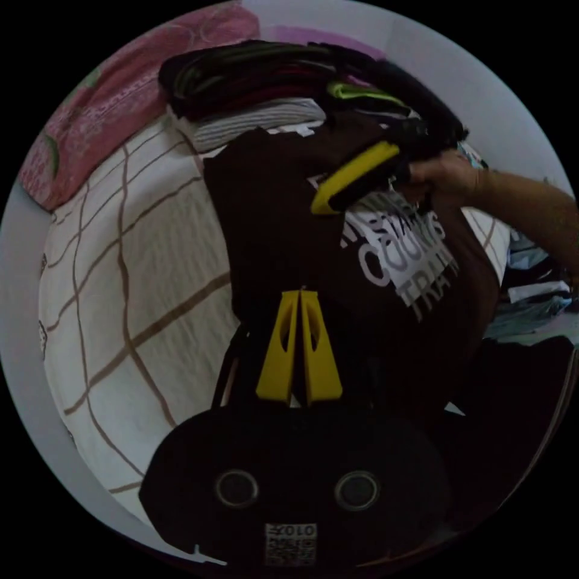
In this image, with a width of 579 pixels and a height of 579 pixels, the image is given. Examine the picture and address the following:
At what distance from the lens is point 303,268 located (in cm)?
20.4

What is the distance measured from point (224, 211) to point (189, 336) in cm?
17.6

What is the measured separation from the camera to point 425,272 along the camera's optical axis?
218mm

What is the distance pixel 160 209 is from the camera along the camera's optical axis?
22.3 cm

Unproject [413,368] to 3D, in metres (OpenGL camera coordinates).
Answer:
(0.166, -0.100, -0.187)

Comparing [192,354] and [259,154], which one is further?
[259,154]

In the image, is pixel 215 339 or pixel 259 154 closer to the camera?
pixel 215 339

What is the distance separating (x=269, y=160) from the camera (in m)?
0.242

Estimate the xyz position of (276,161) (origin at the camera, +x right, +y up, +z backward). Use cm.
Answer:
(-2.8, 23.4, -24.3)

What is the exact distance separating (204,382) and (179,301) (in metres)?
0.107

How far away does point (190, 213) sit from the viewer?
0.222 m

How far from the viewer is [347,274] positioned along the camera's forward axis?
20.5 cm

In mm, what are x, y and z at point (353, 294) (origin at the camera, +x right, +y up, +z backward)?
(74, 2, -201)

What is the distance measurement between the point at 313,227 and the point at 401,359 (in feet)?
0.695

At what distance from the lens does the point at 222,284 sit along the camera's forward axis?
20.1 centimetres

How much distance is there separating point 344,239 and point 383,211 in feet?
0.322

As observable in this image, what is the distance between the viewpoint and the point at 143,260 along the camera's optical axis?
0.202m

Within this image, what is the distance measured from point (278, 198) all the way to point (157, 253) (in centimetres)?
20.2

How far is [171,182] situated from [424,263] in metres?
0.480

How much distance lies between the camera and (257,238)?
0.209 metres
